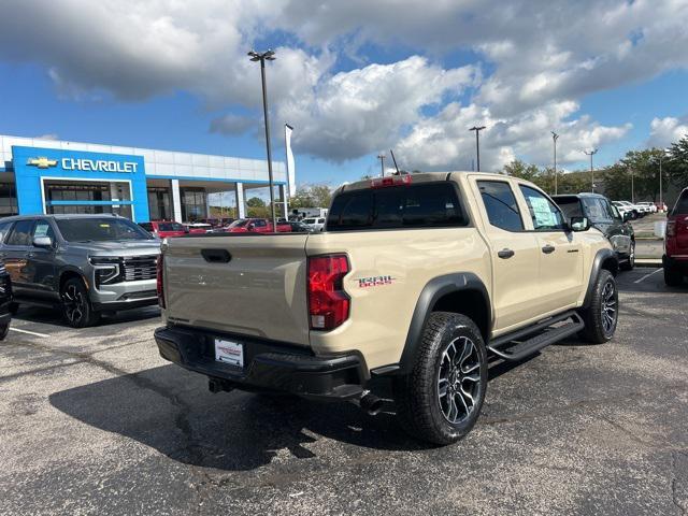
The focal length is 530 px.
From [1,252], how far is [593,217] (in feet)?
36.9

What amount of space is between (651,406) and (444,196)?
7.28ft

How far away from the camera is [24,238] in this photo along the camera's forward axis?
9109 millimetres

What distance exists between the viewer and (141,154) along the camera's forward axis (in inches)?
1575

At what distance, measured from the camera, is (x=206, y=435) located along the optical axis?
148 inches

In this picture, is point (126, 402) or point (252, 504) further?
point (126, 402)

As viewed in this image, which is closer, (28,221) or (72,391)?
(72,391)

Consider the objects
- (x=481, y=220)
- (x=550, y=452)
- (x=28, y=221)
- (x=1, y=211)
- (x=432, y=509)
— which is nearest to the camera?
(x=432, y=509)

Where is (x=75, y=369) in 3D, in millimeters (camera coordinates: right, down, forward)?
(-2849, 1182, 5652)

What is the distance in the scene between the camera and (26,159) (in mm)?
32000

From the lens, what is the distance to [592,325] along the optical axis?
5.70 meters

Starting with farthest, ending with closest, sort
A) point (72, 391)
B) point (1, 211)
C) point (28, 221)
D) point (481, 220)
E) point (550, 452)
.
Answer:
point (1, 211)
point (28, 221)
point (72, 391)
point (481, 220)
point (550, 452)

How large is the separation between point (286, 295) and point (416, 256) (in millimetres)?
858

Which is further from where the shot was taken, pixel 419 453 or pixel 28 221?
pixel 28 221

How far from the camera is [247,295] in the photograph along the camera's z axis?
3.21m

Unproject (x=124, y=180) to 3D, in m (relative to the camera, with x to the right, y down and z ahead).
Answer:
(-15.47, -5.48, 37.44)

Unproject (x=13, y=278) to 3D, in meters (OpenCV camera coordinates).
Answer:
(-5.70, 0.36, 9.17)

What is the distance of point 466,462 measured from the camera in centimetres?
322

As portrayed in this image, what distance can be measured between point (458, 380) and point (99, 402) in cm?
307

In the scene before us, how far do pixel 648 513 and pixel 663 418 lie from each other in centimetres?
137

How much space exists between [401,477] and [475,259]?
1560 mm

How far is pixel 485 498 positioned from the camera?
2.82 metres

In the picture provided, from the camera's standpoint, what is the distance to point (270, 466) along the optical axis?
10.8 feet
